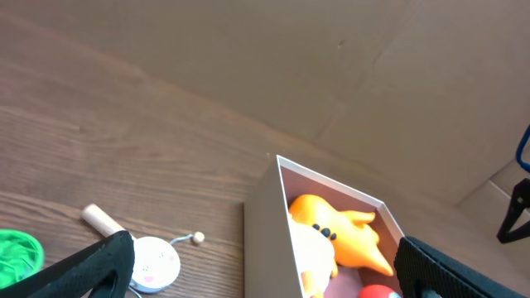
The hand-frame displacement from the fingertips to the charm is 9.7 cm left, 12.4 cm down and 9.8 cm forward.
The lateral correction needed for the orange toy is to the right.
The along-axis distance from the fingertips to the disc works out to 6.2 cm.
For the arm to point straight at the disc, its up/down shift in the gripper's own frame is 7.1 cm down.
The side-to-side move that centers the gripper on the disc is 16.9 cm left.
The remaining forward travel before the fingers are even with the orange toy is 18.7 cm.
